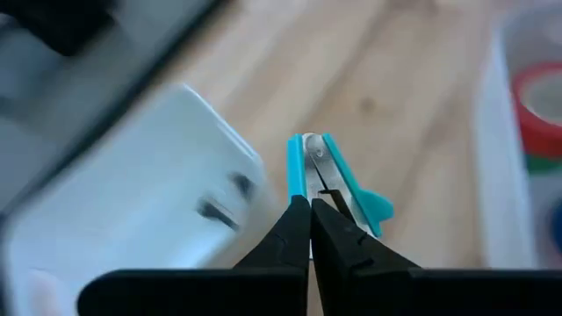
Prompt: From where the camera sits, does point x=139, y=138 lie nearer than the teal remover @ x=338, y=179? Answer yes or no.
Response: no

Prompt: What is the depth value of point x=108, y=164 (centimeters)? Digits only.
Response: 25

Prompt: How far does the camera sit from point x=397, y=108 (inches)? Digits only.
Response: 11

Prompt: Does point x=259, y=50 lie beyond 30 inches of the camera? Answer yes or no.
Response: no

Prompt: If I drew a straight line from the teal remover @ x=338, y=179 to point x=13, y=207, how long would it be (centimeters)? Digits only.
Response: 43

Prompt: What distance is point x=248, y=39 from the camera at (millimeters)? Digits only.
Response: 389

